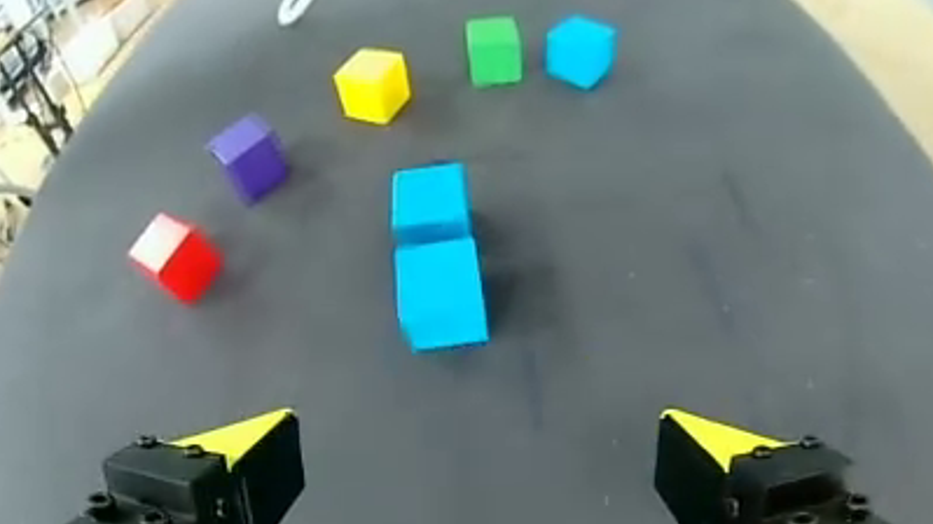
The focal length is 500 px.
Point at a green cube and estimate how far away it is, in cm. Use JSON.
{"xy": [494, 50], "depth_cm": 27.4}
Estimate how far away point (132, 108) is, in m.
0.32
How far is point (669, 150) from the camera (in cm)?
24.9
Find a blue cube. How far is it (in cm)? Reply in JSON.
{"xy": [583, 45], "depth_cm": 26.6}
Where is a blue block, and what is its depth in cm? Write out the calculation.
Pixel: (438, 279)
Opposite edges: (432, 244), (446, 346)
Apparent size = sqrt((446 - 432)**2 + (346 - 244)**2) = 103 px
True size ~ 3.9 cm
Distance from the camera = focal length * true size / apparent size = 500 * 3.9 / 103 = 18.9 cm
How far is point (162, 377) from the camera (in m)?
0.18
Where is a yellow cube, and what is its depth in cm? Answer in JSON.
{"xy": [375, 76], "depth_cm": 25.5}
